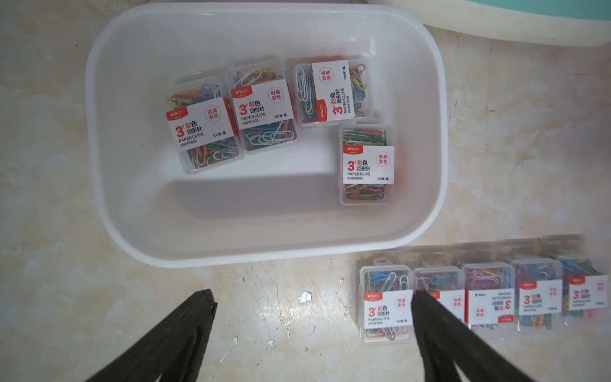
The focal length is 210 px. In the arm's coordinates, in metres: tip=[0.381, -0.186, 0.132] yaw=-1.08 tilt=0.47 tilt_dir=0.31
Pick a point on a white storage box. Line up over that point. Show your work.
White storage box: pixel (99, 138)
Where the gripper would land: (300, 260)
Error right in the picture ≈ -0.129 m
Error up in the picture ≈ 0.078 m
Picture right, in the arm's axes = (cos(yaw), sin(yaw)) = (cos(-1.08), sin(-1.08)) = (0.471, -0.882)
Picture up, in the arm's axes = (-sin(yaw), cos(yaw)) = (0.882, 0.471)
Move = error right * picture right + error up * picture up = -0.129 * (0.471, -0.882) + 0.078 * (0.882, 0.471) = (0.008, 0.151) m
Target = tip + move = (0.381, -0.186) + (0.008, 0.151) = (0.389, -0.035) m
Length of the move = sqrt(0.008^2 + 0.151^2) = 0.151 m
Lined up before moving (within 0.02 m)? 0.151 >= 0.02, so no
